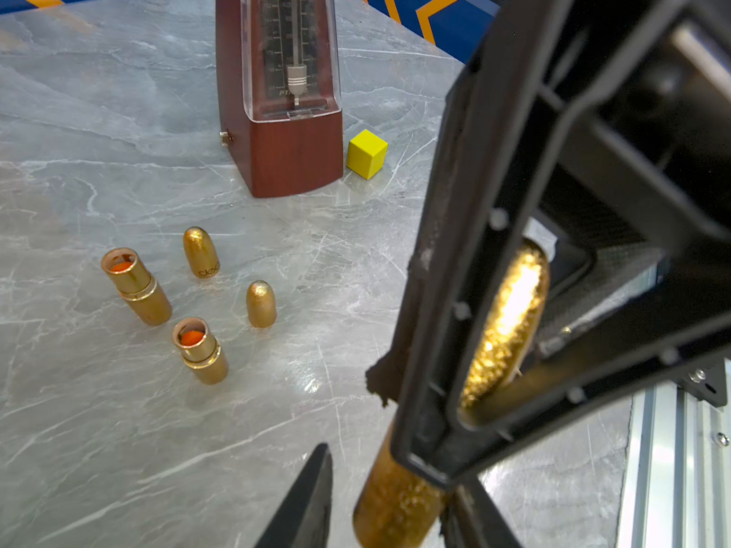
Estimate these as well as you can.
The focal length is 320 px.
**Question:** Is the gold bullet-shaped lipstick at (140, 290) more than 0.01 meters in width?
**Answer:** Yes.

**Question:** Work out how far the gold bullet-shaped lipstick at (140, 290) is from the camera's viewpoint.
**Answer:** 0.183 meters.

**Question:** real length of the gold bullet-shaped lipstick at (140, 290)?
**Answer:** 0.056 meters.

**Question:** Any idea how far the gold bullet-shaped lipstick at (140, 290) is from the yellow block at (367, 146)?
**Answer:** 0.222 meters.

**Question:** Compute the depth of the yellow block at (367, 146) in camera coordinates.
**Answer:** 0.317 meters.

